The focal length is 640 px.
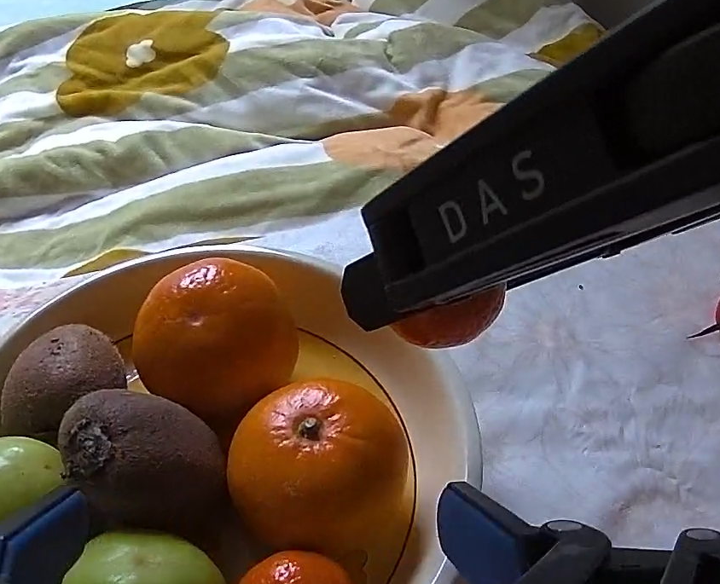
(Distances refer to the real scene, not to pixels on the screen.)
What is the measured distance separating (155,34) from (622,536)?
877 millimetres

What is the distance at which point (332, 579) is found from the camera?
0.169 meters

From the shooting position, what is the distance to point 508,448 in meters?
0.242

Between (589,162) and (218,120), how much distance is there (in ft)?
2.441

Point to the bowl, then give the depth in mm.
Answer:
(460, 407), 214 mm

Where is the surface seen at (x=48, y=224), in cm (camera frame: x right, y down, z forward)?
(-34.4, -8.1, 64.9)

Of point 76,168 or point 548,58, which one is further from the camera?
point 548,58

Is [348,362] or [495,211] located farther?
[348,362]

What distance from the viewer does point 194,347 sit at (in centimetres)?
21.1

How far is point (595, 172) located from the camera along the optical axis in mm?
67

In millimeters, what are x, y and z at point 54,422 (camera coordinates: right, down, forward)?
(-104, 44, 197)

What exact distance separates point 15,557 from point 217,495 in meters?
0.093

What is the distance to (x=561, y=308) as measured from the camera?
0.296 metres

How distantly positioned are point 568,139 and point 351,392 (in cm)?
14.6

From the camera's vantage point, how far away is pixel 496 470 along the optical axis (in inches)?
9.24

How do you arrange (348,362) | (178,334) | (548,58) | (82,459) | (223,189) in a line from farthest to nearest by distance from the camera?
(548,58), (223,189), (348,362), (178,334), (82,459)

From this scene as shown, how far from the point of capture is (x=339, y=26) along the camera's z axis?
993 millimetres

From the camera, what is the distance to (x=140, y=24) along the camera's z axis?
0.868 metres
